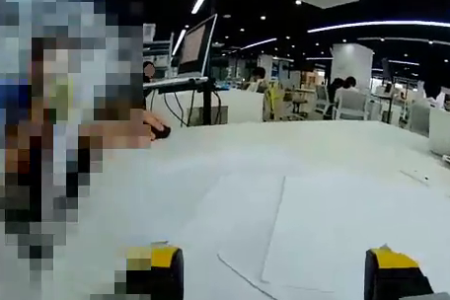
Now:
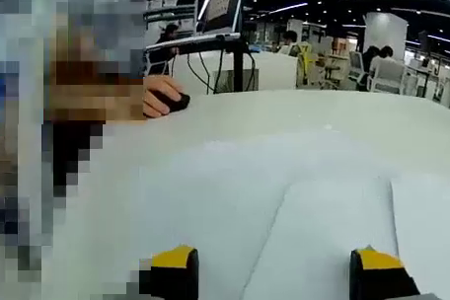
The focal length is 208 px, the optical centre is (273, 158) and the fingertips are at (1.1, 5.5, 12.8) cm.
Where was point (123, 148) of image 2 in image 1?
[122, 167]
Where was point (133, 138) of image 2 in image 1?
[131, 159]
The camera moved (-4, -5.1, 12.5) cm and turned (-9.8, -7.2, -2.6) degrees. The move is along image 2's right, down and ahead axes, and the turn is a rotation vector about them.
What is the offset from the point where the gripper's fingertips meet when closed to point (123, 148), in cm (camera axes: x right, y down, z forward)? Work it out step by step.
In image 1: (122, 167)
Lens distortion: too large to triangulate
Estimated depth ≈ 23.1 cm
Right of the camera ≈ -20.6 cm
Down from the camera ≈ -1.4 cm
From the fingertips = (right, down, depth) − fingertips = (-20.6, -1.4, 23.1) − (1.1, 5.5, 12.8) = (-21.7, -6.9, 10.3) cm
Between the fingers? no
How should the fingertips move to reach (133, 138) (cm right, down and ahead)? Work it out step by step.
In image 1: (131, 159)
Lens distortion: too large to triangulate
Estimated depth ≈ 25.5 cm
Right of the camera ≈ -20.7 cm
Down from the camera ≈ -2.9 cm
From the fingertips = (right, down, depth) − fingertips = (-20.7, -2.9, 25.5) − (1.1, 5.5, 12.8) = (-21.8, -8.4, 12.7) cm
Between the fingers? no
